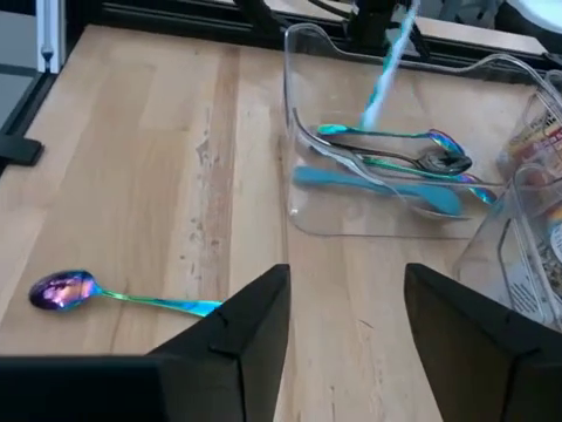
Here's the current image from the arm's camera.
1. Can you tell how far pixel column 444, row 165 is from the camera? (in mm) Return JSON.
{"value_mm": 387}
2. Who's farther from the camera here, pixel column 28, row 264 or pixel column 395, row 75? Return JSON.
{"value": "pixel column 395, row 75"}
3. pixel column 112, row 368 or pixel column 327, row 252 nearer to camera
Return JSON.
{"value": "pixel column 112, row 368"}
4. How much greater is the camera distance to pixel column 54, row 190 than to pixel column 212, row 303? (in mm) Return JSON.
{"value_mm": 43}
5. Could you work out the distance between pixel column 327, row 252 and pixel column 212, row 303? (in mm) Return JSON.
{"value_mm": 102}
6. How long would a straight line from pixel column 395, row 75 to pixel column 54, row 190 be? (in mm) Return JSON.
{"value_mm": 430}
